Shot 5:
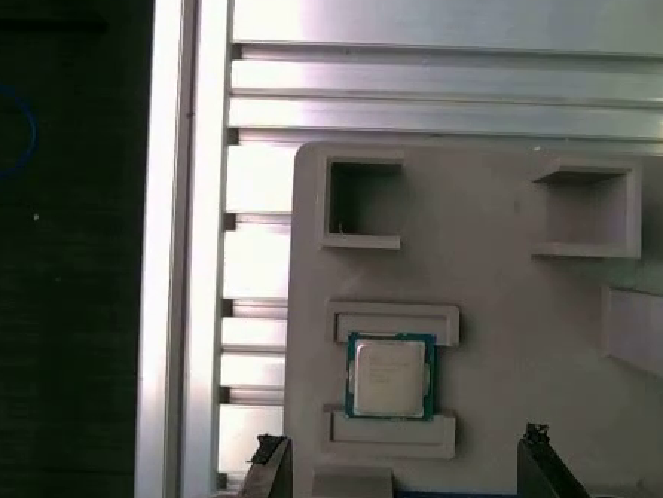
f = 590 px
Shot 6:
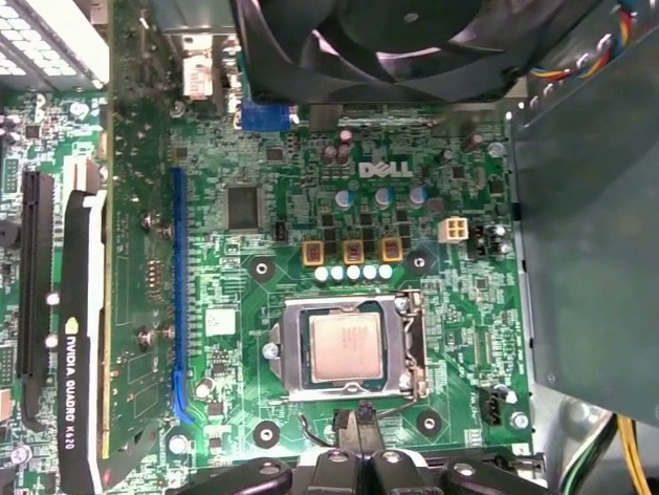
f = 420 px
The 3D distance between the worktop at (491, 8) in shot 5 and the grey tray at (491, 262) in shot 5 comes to 120 mm.
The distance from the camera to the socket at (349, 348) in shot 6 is 188 mm.
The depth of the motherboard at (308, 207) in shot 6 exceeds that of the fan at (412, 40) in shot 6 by 82 mm.
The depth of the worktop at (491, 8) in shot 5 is 268 mm.
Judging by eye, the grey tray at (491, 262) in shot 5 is 262 mm from the camera.
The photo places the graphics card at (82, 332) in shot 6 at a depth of 119 mm.
